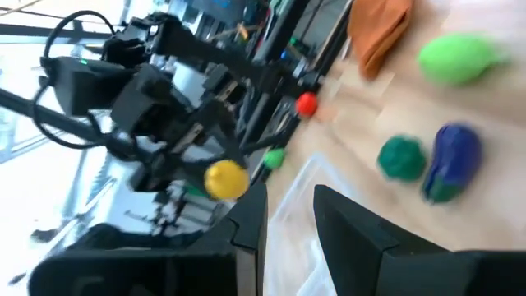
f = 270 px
Question: How would the gripper need to translate, in its own coordinates, for its tips to touch the light green fruit at (457, 56)? Give it in cm. Number only. Use signs: + is right and up and forward.
Answer: (18.0, 5.1, 17.6)

Question: Distance the end effector must still advance to draw level with the yellow toy lemon? Give it in cm. Number only.
Answer: 14.9

Question: Give me the side offset to the yellow toy lemon, measured from the fingertips. Give it in cm. Number only. Use signs: + is right.
Answer: -4.5

